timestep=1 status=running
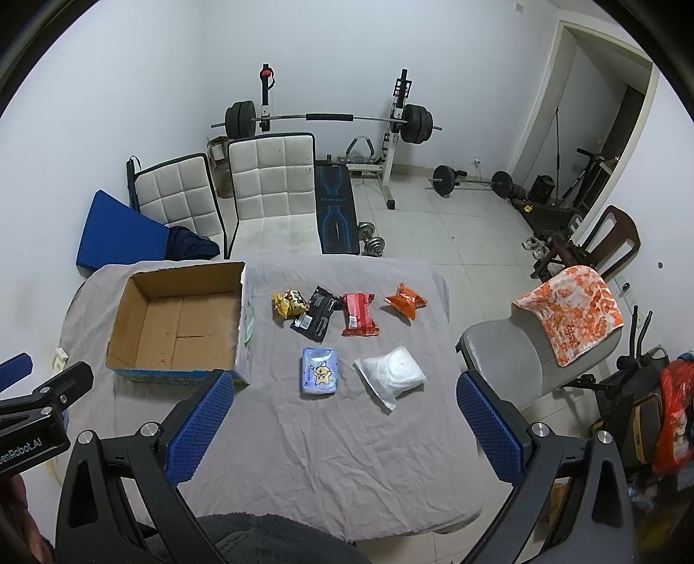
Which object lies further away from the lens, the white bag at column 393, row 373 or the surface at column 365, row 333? The surface at column 365, row 333
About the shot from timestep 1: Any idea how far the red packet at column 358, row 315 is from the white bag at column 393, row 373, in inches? About 6.4 inches
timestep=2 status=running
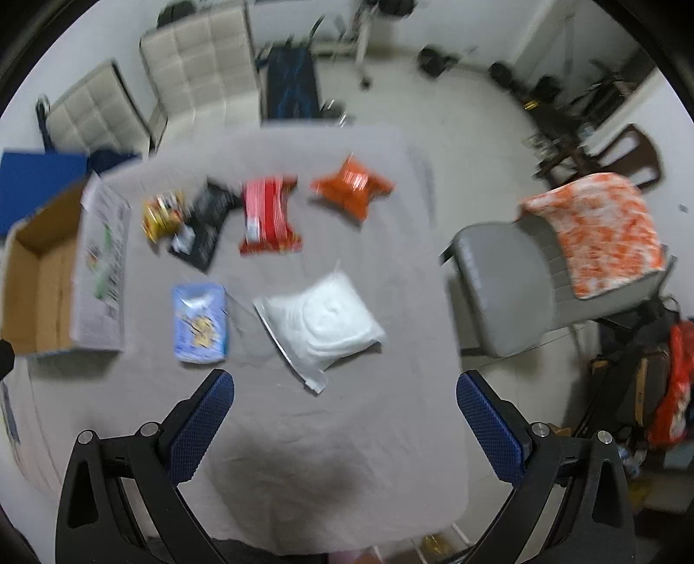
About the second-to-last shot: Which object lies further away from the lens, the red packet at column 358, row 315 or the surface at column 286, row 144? The surface at column 286, row 144
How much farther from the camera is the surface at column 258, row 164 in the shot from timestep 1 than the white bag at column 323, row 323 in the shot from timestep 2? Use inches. 30.4 inches
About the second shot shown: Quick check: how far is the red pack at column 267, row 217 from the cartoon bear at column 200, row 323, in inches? About 6.7 inches
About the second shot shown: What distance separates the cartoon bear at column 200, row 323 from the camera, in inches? About 12.3 inches
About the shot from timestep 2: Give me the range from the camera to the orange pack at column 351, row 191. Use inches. About 13.7 inches
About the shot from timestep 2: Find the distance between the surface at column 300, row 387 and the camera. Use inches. About 12.7 inches
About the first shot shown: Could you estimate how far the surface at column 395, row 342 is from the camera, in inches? About 24.0 inches
